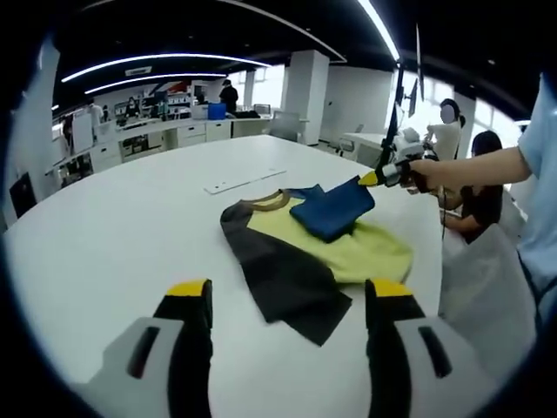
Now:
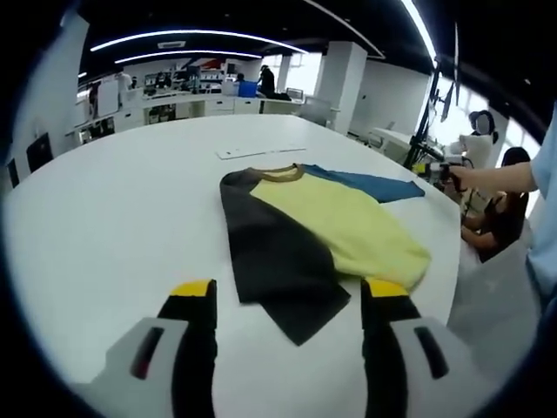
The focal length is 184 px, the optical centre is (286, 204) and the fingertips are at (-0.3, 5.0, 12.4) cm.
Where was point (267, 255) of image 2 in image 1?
[278, 279]
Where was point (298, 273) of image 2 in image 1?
[306, 290]
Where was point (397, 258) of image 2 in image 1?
[385, 261]
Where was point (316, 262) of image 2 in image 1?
[318, 278]
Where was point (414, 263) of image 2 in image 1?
[400, 262]
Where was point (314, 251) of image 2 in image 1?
[314, 269]
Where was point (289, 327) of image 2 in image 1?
[308, 332]
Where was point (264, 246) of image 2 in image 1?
[273, 272]
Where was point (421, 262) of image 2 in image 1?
[406, 260]
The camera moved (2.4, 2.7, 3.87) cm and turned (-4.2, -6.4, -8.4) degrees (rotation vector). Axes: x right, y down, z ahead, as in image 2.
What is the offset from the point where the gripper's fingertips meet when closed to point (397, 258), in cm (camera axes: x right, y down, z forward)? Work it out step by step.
In image 1: (385, 261)
Lens distortion: too large to triangulate
Estimated depth ~ 22.4 cm
Right of the camera ~ 16.1 cm
Down from the camera ~ 7.9 cm
From the fingertips = (right, down, depth) - fingertips = (16.1, 7.9, 22.4) - (-0.3, 5.0, 12.4) = (16.4, 2.9, 10.0) cm
Between the fingers? no
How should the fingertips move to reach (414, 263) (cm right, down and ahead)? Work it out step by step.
In image 1: (400, 262)
Lens distortion: too large to triangulate
Estimated depth ~ 21.6 cm
Right of the camera ~ 19.2 cm
Down from the camera ~ 8.9 cm
From the fingertips = (right, down, depth) - fingertips = (19.2, 8.9, 21.6) - (-0.3, 5.0, 12.4) = (19.5, 3.9, 9.2) cm
Between the fingers? no
